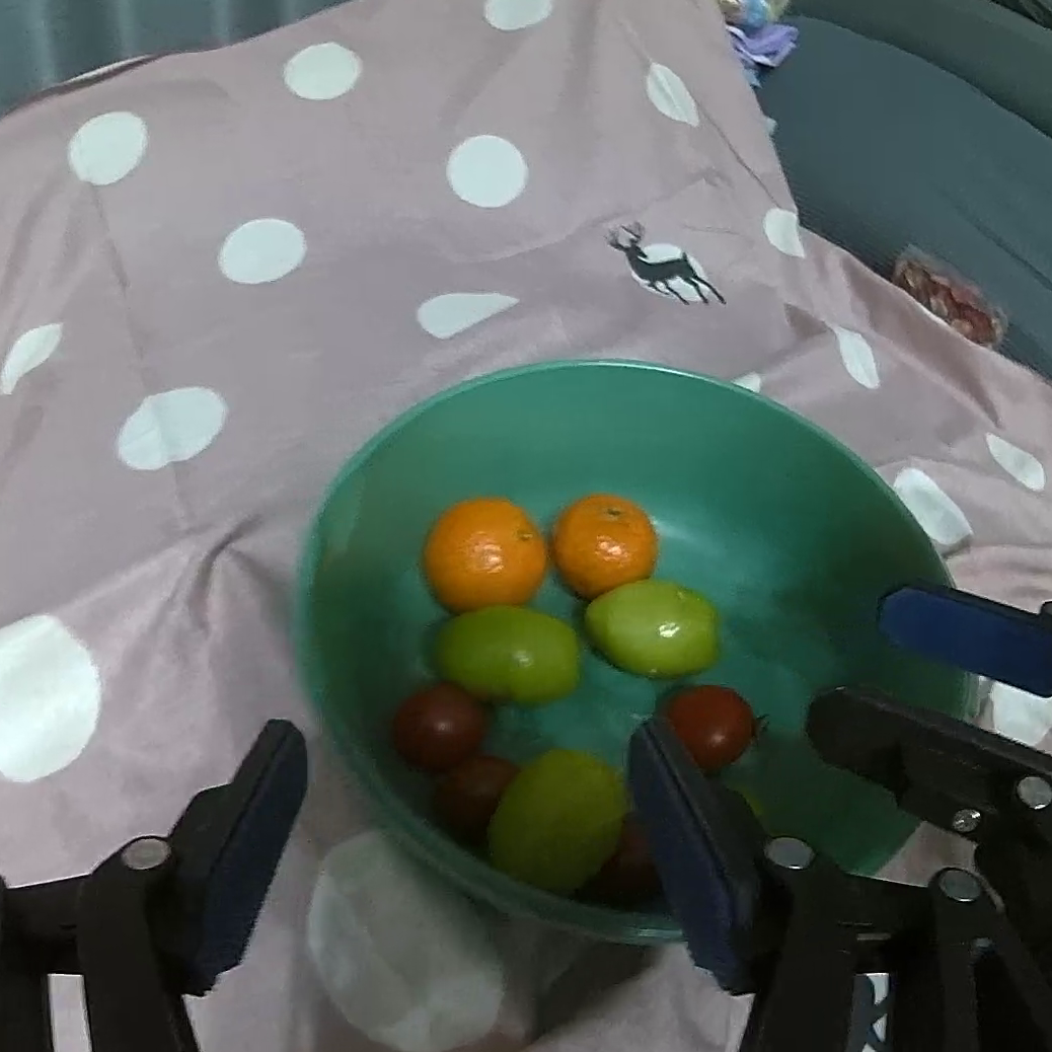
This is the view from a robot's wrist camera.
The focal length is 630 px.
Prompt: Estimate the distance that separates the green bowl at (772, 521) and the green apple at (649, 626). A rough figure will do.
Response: The distance is about 3 inches.

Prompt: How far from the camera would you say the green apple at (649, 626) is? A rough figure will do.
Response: Close to 8 inches.

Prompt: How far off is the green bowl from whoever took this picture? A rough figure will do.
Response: I'd say 10 inches.

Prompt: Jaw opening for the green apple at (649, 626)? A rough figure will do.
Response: roughly 2 inches

